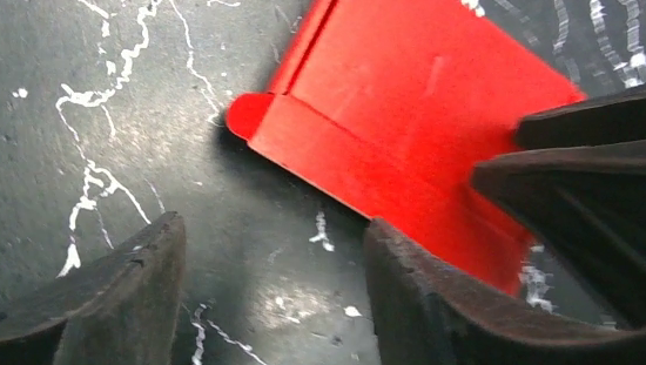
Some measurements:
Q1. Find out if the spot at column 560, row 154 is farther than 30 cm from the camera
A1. nope

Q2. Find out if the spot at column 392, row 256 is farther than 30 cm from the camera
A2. nope

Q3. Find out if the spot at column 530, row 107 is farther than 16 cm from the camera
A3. yep

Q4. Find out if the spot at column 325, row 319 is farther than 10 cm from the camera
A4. yep

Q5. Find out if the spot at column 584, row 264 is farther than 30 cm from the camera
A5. nope

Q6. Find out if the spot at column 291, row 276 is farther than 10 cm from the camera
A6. yep

